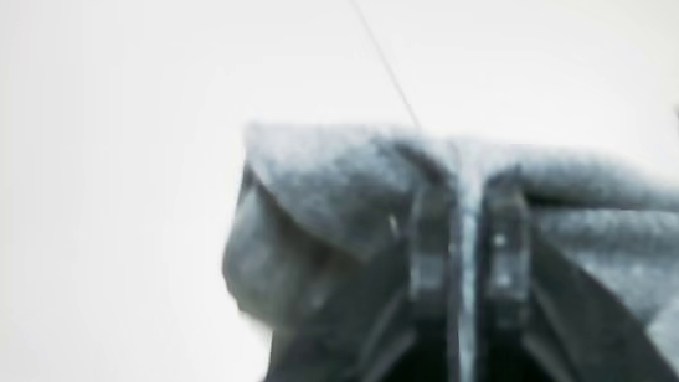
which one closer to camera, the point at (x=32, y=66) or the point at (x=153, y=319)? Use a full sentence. In the depth comparison of the point at (x=32, y=66) and the point at (x=153, y=319), the closer one is the point at (x=153, y=319).
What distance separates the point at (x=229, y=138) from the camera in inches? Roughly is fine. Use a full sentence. Along the camera's viewing axis, the point at (x=229, y=138) is 17 inches out.
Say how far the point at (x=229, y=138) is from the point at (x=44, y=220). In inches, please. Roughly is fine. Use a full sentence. The actual distance between the point at (x=229, y=138) and the point at (x=44, y=220) is close to 4 inches.
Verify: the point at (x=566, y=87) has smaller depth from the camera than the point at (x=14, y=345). no
